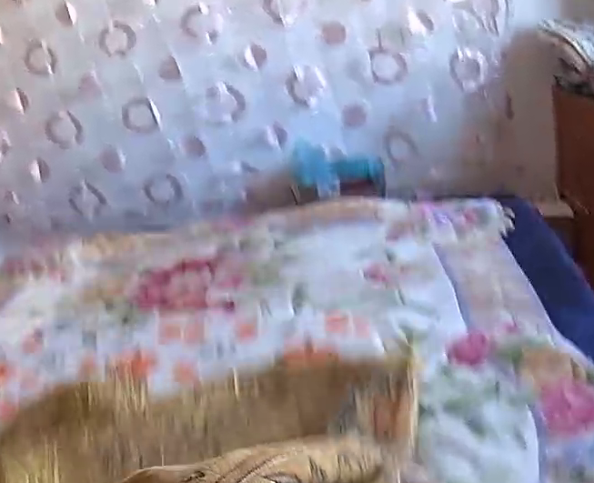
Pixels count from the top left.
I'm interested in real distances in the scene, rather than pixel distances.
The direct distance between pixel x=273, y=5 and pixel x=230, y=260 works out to 4 feet.
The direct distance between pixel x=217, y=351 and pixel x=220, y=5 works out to 5 feet.
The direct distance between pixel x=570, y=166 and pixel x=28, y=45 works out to 7 feet.
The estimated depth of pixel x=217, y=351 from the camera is 3 feet.
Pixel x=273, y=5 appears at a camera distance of 6 feet.
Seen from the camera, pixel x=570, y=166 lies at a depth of 6 feet.
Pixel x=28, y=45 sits 6 feet from the camera.
